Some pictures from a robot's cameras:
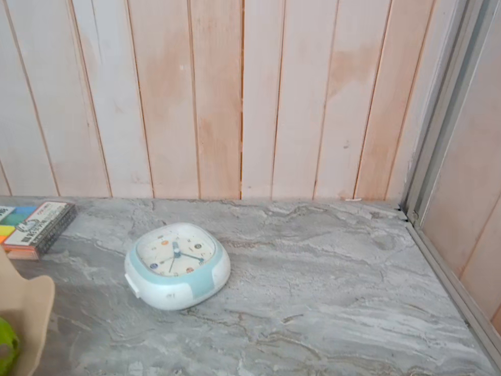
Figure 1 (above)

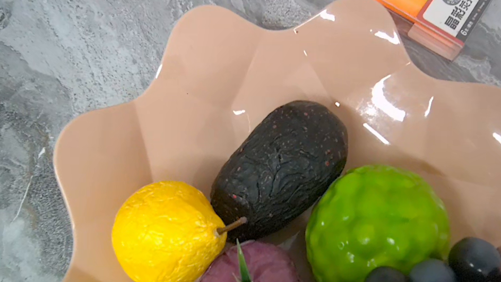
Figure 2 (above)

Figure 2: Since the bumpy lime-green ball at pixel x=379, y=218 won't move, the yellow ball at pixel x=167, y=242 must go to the right in the image to meet it.
